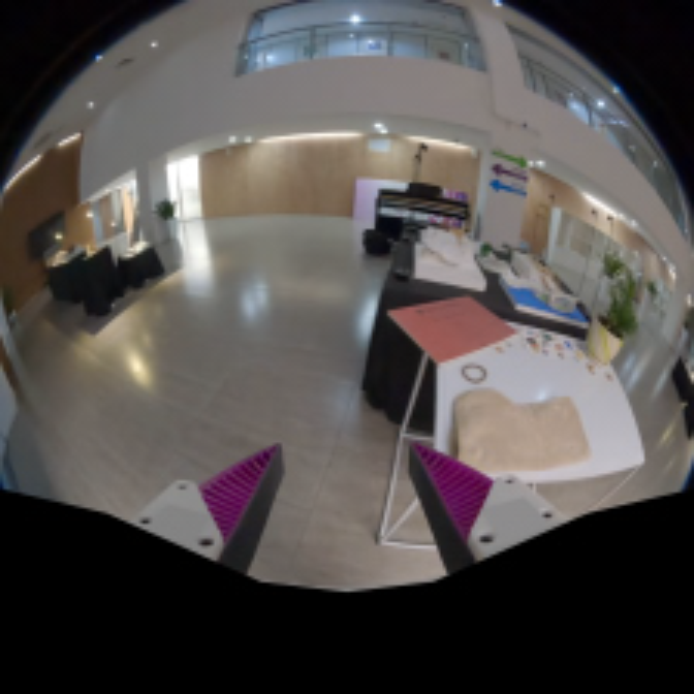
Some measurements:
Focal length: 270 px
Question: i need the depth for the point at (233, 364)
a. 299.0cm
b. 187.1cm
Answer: b.

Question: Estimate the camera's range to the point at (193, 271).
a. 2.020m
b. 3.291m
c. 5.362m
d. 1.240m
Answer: b.

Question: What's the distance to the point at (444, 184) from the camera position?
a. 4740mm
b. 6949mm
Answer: a.

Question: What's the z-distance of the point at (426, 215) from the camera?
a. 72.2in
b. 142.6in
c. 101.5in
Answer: b.

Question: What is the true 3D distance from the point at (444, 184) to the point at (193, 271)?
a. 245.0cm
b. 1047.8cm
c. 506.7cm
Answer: c.

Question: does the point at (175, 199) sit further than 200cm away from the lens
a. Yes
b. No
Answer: a.

